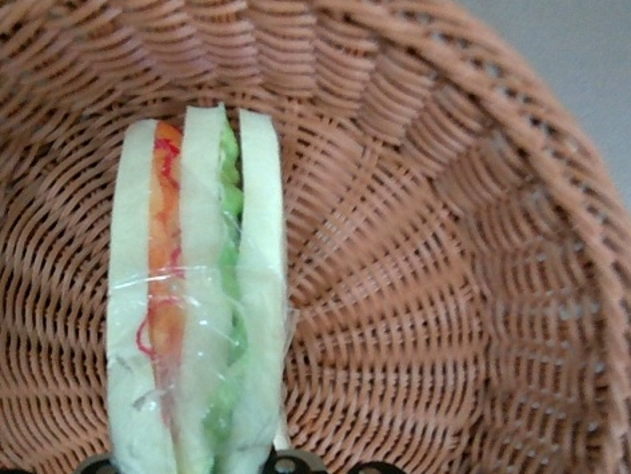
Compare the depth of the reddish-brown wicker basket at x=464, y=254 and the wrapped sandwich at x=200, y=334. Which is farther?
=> The reddish-brown wicker basket
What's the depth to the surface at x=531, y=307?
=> 7.4in
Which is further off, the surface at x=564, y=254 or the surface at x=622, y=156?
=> The surface at x=622, y=156
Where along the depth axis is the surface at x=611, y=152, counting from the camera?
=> 8.3in
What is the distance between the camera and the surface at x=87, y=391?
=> 8.3in
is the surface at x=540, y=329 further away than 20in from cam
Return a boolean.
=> False
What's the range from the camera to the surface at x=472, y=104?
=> 6.3in
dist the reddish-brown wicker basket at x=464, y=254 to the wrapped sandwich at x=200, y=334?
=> 4.7in
